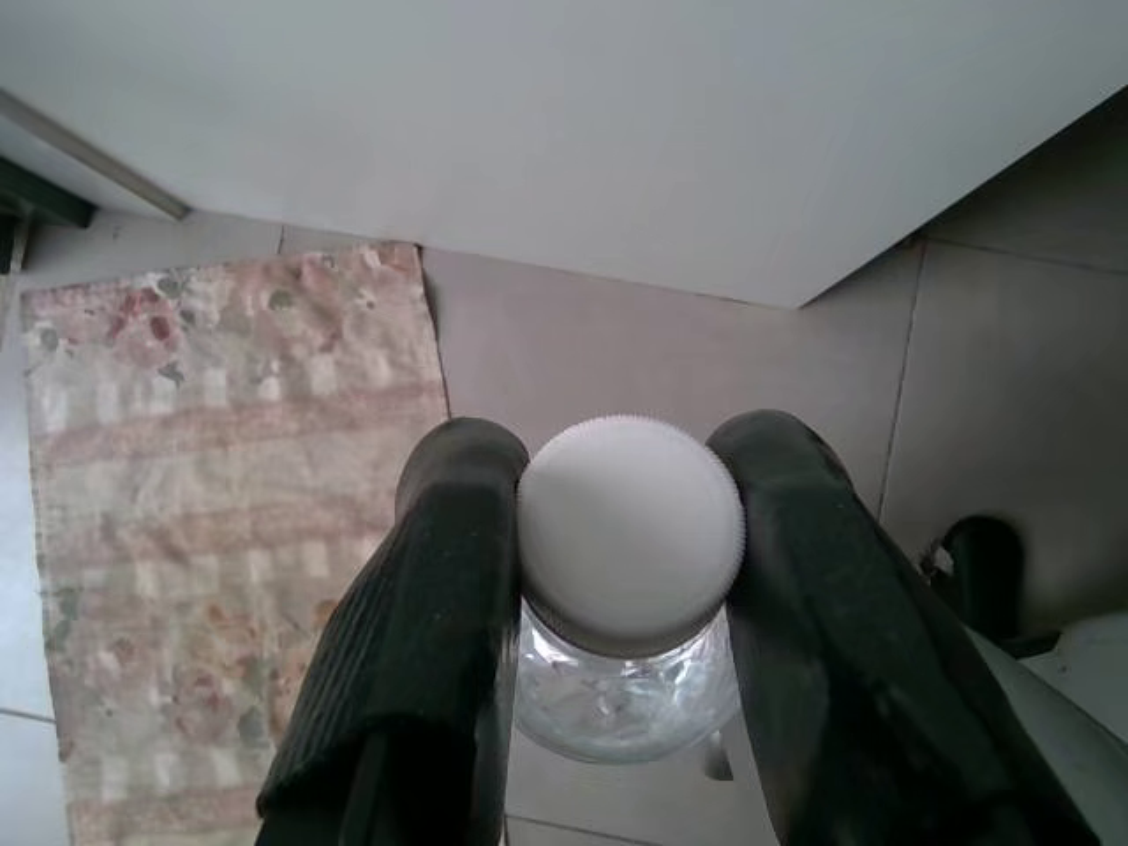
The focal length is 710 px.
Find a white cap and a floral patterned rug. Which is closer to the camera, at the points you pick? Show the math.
White cap: pixel (628, 510), depth ≈ 7.8 cm
Floral patterned rug: pixel (230, 415), depth ≈ 66.4 cm
Depths: 7.8 < 66.4
Answer: white cap
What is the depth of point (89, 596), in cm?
66.3
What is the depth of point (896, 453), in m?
0.636
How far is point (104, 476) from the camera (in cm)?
66.7
